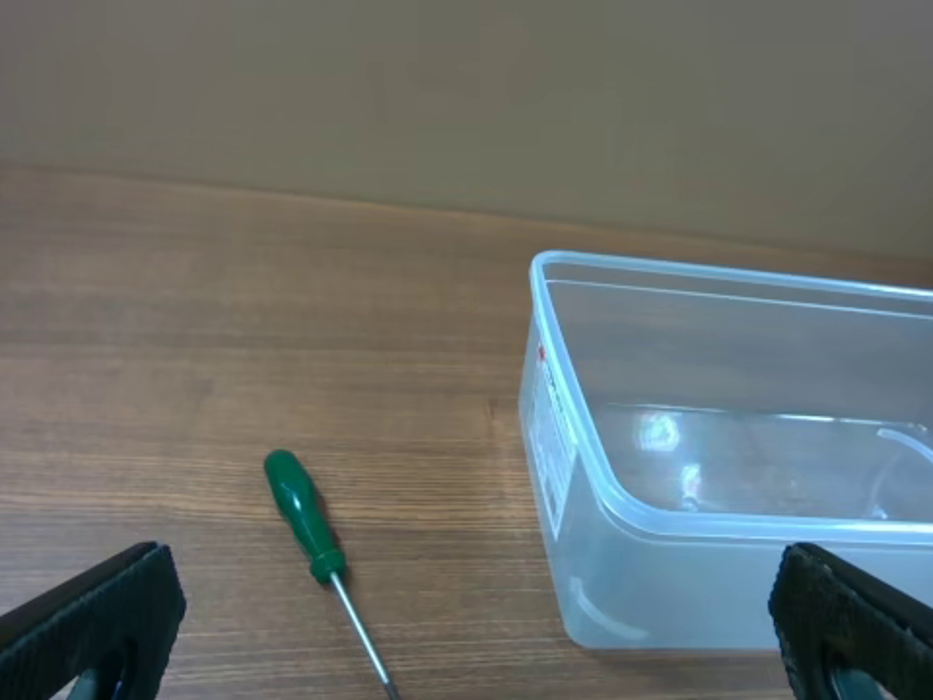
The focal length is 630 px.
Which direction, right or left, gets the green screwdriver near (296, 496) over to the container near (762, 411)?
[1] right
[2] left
[1]
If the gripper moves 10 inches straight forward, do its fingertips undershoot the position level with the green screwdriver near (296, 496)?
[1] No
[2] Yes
[1]
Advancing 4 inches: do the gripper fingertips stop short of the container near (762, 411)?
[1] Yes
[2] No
[1]
